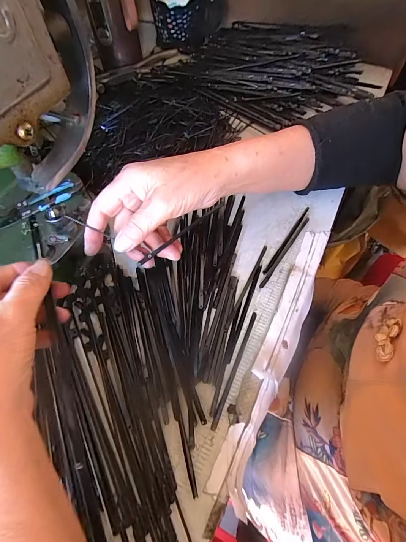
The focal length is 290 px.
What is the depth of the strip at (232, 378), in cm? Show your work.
Edges: (255, 312), (211, 430)
Physical size: about 10.4 cm
Apparent size = sqrt((255 - 211)^2 + (430 - 312)^2) = 126 px
Depth = focal length * physical size / apparent size = 290 * 10.4 / 126 = 23.9 cm
